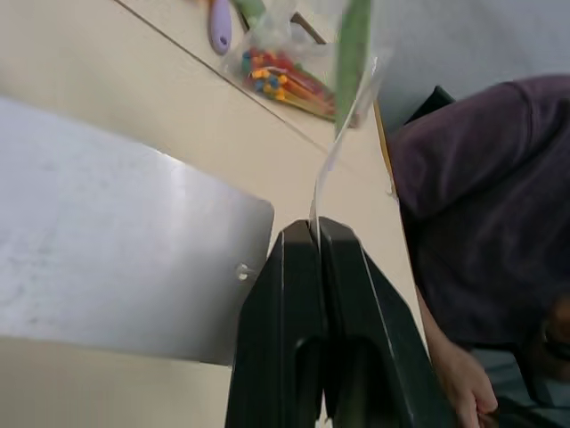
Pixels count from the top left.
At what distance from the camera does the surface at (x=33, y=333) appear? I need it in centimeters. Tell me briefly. The surface at (x=33, y=333) sits 6.3 centimeters from the camera.
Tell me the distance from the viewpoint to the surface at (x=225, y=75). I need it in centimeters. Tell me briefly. The z-distance from the camera to the surface at (x=225, y=75) is 28.9 centimeters.
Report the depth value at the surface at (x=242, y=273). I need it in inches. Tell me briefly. Measured from the camera, the surface at (x=242, y=273) is 3.6 inches away.
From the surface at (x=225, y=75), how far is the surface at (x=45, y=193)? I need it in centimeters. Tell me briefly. A string stretched from the surface at (x=225, y=75) to the surface at (x=45, y=193) would measure 24.5 centimeters.
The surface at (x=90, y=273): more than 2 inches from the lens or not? Yes.
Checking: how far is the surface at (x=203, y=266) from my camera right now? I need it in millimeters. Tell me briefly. The camera is separated from the surface at (x=203, y=266) by 86 millimeters.
